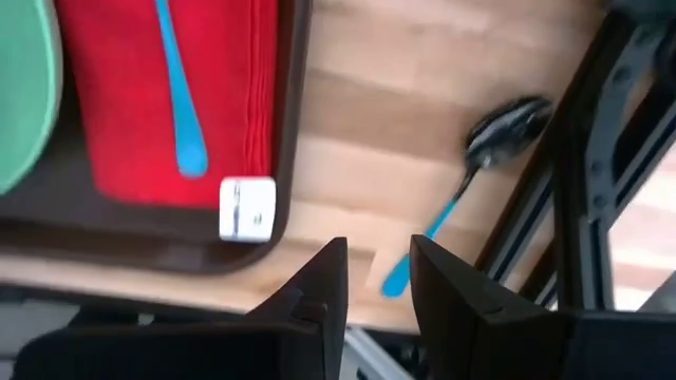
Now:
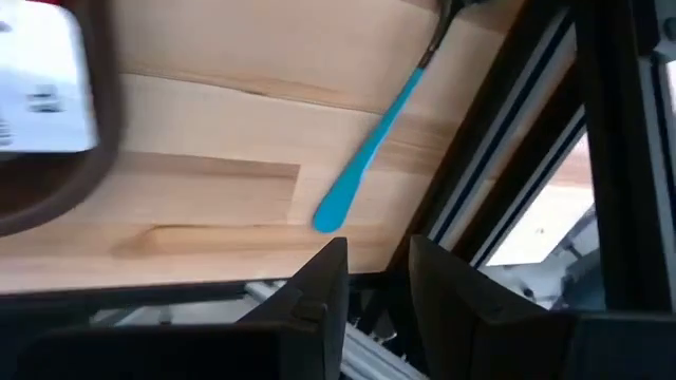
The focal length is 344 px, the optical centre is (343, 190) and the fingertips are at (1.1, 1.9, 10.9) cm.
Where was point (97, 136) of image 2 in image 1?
[271, 233]
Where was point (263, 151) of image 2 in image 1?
[354, 241]
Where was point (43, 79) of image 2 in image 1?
[260, 210]
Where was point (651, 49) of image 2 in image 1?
[585, 215]
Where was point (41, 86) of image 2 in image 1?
[259, 213]
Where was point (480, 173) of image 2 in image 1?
[505, 267]
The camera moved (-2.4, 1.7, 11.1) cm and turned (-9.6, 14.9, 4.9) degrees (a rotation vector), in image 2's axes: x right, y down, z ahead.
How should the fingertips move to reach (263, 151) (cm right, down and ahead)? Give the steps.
Same point in image 1: (354, 241)
Lens distortion: small
With the camera's turn undone = (354, 241) rotated by (9.6, -14.9, -4.9) degrees = (265, 186)
Disparity in y = 186 - 151 = 35 px
Pixels from centre = 186 - 190 = -4 px
Depth = (focal length * move down - pixels from centre * move ahead) / disparity = (344 * 1.7 - (-4) * 11.1) / 35 = (584.8 - (-44.4)) / 35 = 629.2 / 35 = 18.0 cm
Right of the camera = (x - centre x) * depth / focal length = (263 - 343) * 18.0 / 344 = -4.2 cm
Down from the camera = (y - centre y) * depth / focal length = (151 - 190) * 18.0 / 344 = -2.0 cm
Offset = (right, down, depth) - fingertips = (-4.2, -2.0, 18.0) - (1.1, 1.9, 10.9) = (-5.3, -3.9, 7.1) cm
Between the fingers? no
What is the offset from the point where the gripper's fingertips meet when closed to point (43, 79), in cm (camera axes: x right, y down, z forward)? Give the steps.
Same point in image 1: (260, 210)
Lens distortion: small
With the camera's turn undone = (260, 210) rotated by (9.6, -14.9, -4.9) degrees = (156, 163)
Disparity in x = 156 - 43 = 113 px
Pixels from centre = 156 - 343 = -187 px
Depth = (focal length * move right - pixels from centre * move ahead) / disparity = (344 * (-2.4) - (-187) * 11.1) / 113 = (-825.6 - (-2075.7)) / 113 = 1250.1 / 113 = 11.1 cm
Right of the camera = (x - centre x) * depth / focal length = (43 - 343) * 11.1 / 344 = -9.7 cm
Down from the camera = (y - centre y) * depth / focal length = (79 - 190) * 11.1 / 344 = -3.6 cm
Offset = (right, down, depth) - fingertips = (-9.7, -3.6, 11.1) - (1.1, 1.9, 10.9) = (-10.8, -5.5, 0.2) cm
Between the fingers? no
